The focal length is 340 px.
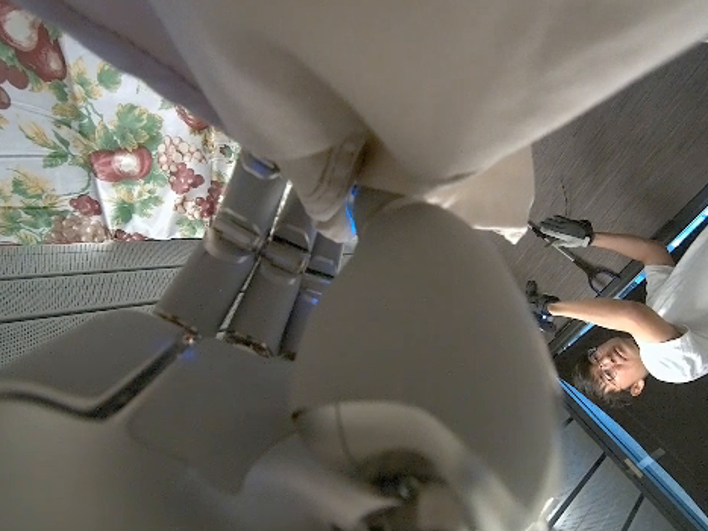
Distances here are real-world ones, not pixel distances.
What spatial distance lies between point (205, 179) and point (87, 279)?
1070 millimetres

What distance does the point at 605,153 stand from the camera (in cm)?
165.7

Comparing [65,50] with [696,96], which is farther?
[696,96]

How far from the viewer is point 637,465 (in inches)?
67.36

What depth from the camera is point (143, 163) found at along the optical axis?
22.88 inches

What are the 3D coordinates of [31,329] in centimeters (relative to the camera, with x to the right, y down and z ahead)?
(-111.0, 20.5, 113.3)

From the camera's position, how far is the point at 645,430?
1689 millimetres

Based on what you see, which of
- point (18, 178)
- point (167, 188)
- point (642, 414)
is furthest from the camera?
point (642, 414)

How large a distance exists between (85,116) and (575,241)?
6.068ft

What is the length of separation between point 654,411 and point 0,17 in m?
2.455

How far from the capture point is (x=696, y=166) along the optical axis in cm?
148.2

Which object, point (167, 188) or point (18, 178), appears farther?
point (167, 188)

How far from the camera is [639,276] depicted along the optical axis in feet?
5.364

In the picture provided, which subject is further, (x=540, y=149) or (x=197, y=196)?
(x=540, y=149)

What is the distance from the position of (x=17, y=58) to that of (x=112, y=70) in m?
0.103

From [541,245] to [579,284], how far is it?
266mm

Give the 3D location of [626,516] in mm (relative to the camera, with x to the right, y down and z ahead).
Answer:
(1436, 1222, 1768)

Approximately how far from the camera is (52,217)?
0.562 meters

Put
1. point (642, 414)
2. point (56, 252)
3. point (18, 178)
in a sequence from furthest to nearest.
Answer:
point (642, 414), point (56, 252), point (18, 178)

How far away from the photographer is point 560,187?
1.793 meters

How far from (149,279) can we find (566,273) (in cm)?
207.7

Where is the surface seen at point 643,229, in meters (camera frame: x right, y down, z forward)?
(1.374, -0.155, 1.630)

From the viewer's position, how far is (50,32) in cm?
42.7
